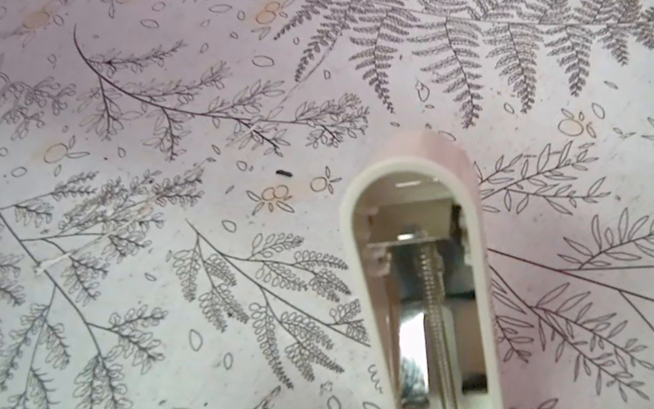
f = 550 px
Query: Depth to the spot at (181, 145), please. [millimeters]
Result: 221 mm
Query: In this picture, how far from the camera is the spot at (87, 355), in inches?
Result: 7.0 in
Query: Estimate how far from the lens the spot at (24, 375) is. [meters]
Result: 0.182 m
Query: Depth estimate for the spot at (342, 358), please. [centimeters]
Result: 14.9 cm
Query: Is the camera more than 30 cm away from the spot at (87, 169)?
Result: no
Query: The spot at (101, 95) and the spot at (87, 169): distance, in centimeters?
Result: 3.8 cm
